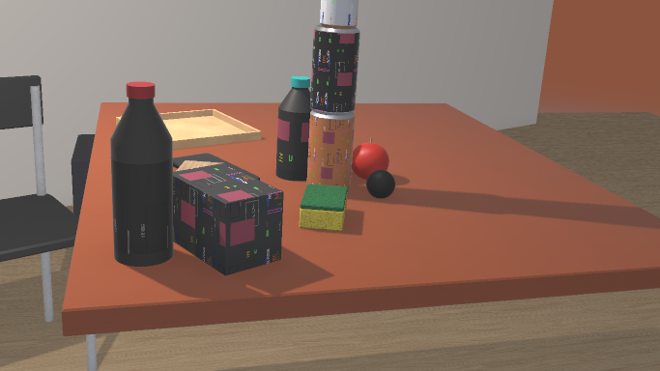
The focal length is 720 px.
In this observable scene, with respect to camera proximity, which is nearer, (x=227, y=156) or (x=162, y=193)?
(x=162, y=193)

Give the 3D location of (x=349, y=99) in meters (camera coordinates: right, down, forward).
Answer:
(0.028, -0.124, 1.026)

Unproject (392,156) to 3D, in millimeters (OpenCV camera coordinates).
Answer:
(113, -53, 1291)

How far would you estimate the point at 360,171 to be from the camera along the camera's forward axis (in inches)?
44.32

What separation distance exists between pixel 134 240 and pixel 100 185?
0.289 m

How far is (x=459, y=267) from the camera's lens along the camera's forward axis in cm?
85.0

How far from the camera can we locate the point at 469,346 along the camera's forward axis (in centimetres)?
250.3

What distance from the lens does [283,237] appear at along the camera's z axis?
90.8 cm

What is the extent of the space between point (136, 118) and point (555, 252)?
53.3cm

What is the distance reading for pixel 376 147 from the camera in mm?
1128

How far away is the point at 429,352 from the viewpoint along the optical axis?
8.050 feet

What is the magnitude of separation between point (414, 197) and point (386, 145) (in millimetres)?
294

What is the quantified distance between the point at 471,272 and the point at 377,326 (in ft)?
5.945

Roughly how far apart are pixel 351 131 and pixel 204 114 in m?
0.529

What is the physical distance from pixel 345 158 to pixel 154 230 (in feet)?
1.129

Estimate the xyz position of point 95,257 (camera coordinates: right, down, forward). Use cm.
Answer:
(-26.5, 8.1, 82.2)

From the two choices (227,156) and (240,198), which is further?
(227,156)

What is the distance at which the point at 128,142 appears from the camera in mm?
763

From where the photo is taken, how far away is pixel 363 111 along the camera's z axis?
5.343 feet

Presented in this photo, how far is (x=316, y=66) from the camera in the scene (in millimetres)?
1015
